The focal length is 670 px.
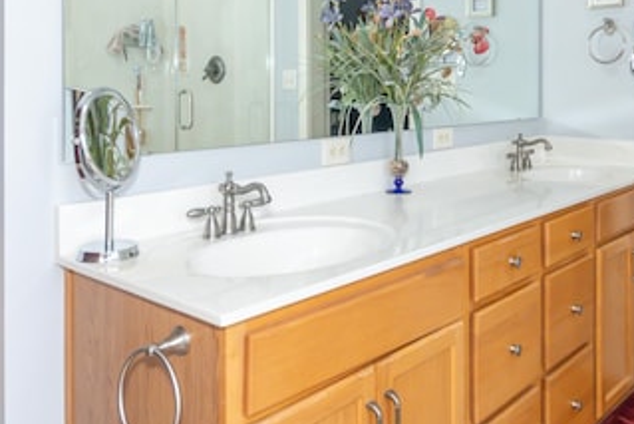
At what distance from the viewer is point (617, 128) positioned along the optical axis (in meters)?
2.58

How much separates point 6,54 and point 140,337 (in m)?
0.60

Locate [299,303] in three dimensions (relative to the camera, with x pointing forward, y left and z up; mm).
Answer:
(1165, 25, -150)

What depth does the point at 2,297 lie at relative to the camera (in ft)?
4.59

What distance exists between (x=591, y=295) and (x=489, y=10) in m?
1.19

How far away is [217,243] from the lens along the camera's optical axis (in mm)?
1505

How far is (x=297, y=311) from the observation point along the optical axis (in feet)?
3.82

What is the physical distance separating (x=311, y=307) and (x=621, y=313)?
1.47 meters

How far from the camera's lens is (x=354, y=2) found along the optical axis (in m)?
1.99

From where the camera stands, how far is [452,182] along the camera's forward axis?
2255 millimetres

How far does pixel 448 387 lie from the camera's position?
4.95 ft

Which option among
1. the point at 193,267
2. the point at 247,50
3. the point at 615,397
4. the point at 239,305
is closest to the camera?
the point at 239,305

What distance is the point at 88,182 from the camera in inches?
55.9

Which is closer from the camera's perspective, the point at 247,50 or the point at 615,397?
the point at 247,50

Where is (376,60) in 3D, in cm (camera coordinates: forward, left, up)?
(201, -19, 47)

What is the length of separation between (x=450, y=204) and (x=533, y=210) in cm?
23

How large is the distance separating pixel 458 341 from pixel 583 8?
1756mm

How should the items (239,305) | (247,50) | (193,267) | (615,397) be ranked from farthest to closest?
(615,397), (247,50), (193,267), (239,305)

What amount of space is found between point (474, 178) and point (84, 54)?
4.56ft

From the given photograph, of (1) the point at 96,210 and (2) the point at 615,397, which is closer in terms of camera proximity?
(1) the point at 96,210

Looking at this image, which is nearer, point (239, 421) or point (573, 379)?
point (239, 421)

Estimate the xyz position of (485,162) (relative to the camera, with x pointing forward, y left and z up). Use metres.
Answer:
(2.49, -0.65, 0.19)

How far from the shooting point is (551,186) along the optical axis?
2.16 metres
